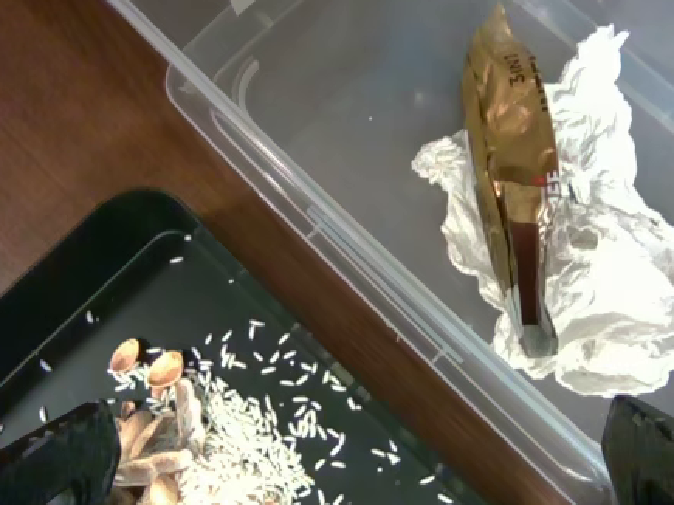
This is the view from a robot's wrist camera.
### Compute the depth of the spot at pixel (155, 448) in camera coordinates.
1) 22.7 centimeters 2) 42.8 centimeters
1) 22.7 centimeters

### Compute the depth of the spot at pixel (532, 27) in camera coordinates.
1) 90.8 centimeters 2) 49.7 centimeters 3) 27.2 centimeters
3) 27.2 centimeters

### Compute the depth of the spot at pixel (6, 242) in camera coordinates.
1) 13.8 centimeters 2) 7.1 centimeters 3) 26.5 centimeters
3) 26.5 centimeters

### Compute the depth of the spot at pixel (82, 366) in camera coordinates.
1) 121.1 centimeters 2) 24.7 centimeters 3) 42.0 centimeters 4) 71.3 centimeters
2) 24.7 centimeters

### Compute the depth of the spot at pixel (53, 395) in camera coordinates.
1) 6.5 centimeters 2) 12.6 centimeters 3) 24.5 centimeters
3) 24.5 centimeters

### Compute the depth of the spot at pixel (349, 27) in camera coordinates.
1) 7.3 centimeters 2) 14.3 centimeters 3) 27.8 centimeters
3) 27.8 centimeters

### Distance of the spot at pixel (275, 451) from the lens?
1) 11.4 centimeters 2) 23.3 centimeters 3) 5.6 centimeters
2) 23.3 centimeters

### I need the actual distance from the spot at pixel (275, 451) to the spot at pixel (155, 448), not the on-screen one.
1) 5.2 centimeters 2) 2.4 centimeters
1) 5.2 centimeters

